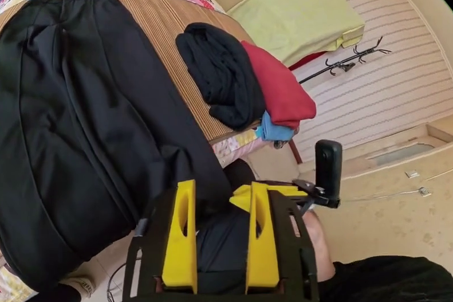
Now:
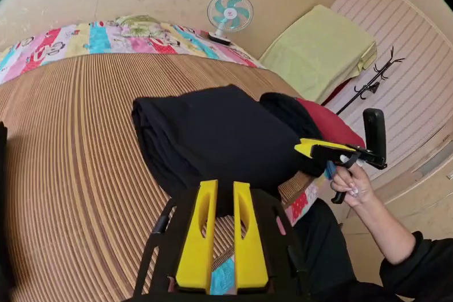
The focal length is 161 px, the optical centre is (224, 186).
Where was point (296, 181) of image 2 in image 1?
[200, 124]
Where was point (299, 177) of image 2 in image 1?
[206, 120]
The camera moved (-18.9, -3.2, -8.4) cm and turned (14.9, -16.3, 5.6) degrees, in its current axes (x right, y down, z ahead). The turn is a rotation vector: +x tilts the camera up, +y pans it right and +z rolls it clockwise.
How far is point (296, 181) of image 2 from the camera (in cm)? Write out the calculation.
In image 1: (200, 124)
Lens distortion: too large to triangulate
Depth by eye ~ 48.7 cm
